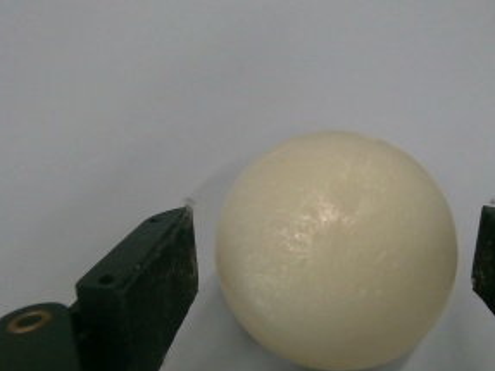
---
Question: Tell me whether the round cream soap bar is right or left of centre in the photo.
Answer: Right.

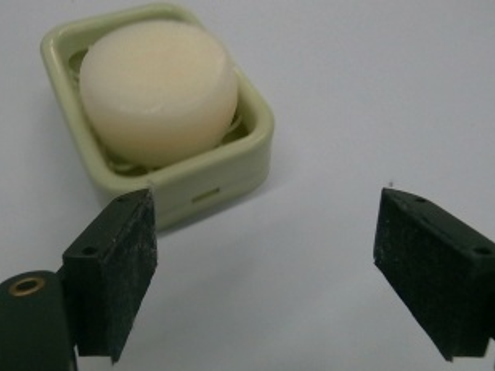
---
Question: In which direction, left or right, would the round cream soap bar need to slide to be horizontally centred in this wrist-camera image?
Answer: Right.

